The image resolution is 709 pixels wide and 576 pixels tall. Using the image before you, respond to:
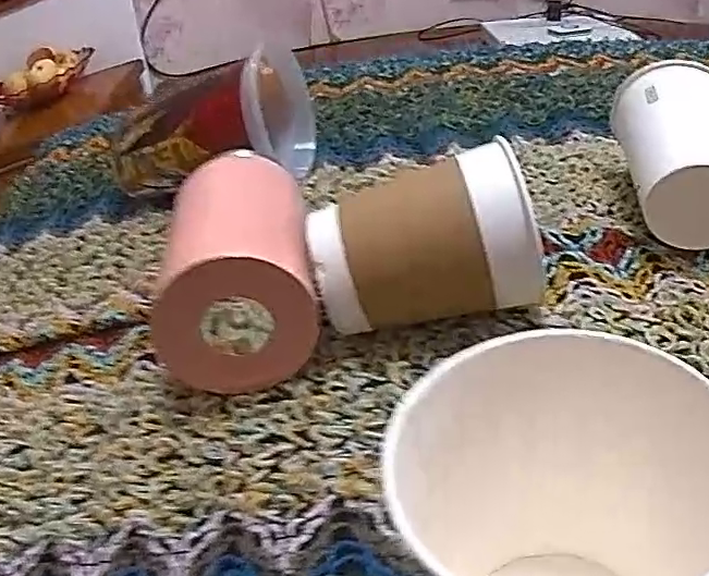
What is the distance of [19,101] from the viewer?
135.2 cm

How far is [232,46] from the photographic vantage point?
167.0 cm

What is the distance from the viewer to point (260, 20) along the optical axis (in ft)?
5.35

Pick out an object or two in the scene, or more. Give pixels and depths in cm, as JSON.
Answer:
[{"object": "white cup", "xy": [682, 152], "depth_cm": 26.9}, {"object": "checked cup", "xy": [570, 517], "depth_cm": 16.7}, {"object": "brown-sleeved cup", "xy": [426, 237], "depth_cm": 24.4}, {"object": "pink cup", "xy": [235, 276], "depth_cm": 23.7}]

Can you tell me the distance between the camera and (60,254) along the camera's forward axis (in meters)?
0.39

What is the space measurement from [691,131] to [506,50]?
1.031ft

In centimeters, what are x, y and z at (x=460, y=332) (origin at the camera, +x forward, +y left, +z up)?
(26.9, -4.3, -1.8)

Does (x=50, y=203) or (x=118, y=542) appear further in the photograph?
(x=50, y=203)

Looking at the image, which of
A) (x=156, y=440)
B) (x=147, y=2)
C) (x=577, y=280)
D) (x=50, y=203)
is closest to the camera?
(x=156, y=440)

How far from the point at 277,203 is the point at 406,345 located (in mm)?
79

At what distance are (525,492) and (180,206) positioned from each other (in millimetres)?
195

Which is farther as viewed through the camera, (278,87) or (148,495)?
(278,87)

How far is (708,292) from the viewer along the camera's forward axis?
26.8 centimetres

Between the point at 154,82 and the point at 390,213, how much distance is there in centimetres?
159.7

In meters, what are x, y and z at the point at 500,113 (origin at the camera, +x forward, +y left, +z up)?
(0.446, -0.095, 0.122)

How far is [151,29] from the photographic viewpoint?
1.62 meters

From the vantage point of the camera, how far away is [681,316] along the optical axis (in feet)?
0.85

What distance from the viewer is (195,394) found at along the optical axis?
27.2 cm
